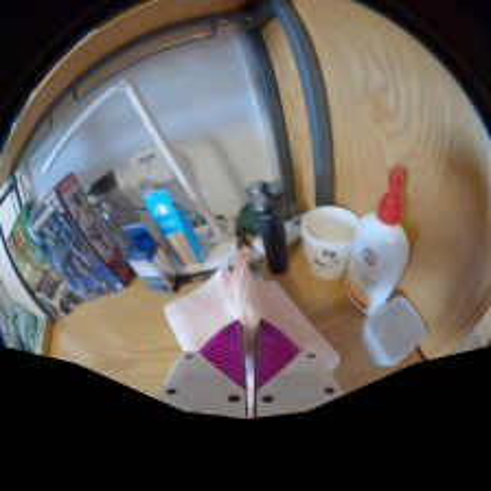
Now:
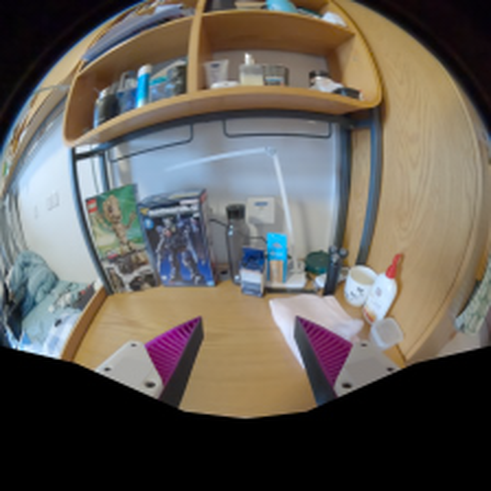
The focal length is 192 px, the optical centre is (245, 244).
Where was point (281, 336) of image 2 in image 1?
hidden
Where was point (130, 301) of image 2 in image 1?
[66, 327]
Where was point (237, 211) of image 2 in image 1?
[101, 182]
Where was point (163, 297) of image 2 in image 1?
[84, 315]
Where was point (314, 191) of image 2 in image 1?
[227, 117]
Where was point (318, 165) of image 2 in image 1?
[223, 81]
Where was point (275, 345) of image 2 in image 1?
hidden
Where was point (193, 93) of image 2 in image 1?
out of view
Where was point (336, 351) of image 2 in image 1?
on the gripper
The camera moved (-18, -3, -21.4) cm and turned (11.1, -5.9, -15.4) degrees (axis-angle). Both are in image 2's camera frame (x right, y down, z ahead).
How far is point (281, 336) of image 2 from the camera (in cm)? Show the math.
Match in image 1: hidden, so can't triangulate
Estimated depth ~ 43.0 cm
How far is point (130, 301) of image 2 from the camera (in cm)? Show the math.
Match in image 1: (66, 327)
Lens distortion: too large to triangulate
Estimated depth ~ 55.6 cm
